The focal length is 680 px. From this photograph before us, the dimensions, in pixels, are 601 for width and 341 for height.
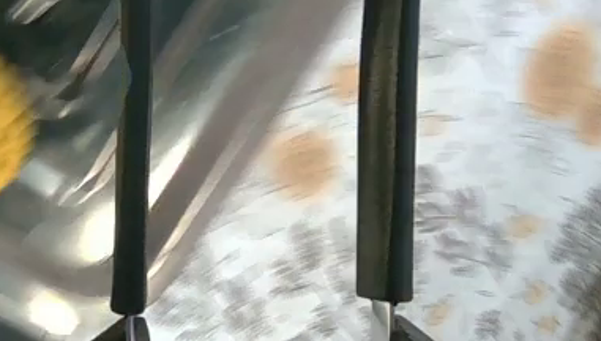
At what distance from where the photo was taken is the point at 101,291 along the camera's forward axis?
0.242m

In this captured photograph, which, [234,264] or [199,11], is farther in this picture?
[234,264]

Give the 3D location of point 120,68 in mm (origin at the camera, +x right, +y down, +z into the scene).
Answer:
(-61, -34, 231)

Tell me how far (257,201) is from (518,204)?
0.148 m

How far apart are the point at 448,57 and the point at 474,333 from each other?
0.152 m

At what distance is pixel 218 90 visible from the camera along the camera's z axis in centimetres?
25.0

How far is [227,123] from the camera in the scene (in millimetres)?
253

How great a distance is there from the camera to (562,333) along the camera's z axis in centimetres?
40.2

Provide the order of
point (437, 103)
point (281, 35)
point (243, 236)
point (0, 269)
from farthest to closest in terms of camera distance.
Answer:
point (437, 103)
point (243, 236)
point (281, 35)
point (0, 269)

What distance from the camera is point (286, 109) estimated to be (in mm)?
260

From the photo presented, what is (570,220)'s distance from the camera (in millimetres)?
374

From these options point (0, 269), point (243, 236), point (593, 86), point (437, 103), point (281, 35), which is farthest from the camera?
point (593, 86)

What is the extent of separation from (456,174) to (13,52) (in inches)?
7.84

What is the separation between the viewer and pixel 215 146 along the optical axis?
252 millimetres

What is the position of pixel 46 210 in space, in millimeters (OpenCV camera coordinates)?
(-88, 14, 231)

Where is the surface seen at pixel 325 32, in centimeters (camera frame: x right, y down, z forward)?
(0.9, -5.0, 26.0)

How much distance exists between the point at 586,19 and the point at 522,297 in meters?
0.145

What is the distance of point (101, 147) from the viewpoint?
0.235m

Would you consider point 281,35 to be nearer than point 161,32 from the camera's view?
No

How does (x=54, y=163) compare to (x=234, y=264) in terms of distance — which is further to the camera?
(x=234, y=264)

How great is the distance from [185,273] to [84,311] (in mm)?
43

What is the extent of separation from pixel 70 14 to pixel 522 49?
20.1 centimetres

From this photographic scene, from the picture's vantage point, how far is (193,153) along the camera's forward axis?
9.87 inches
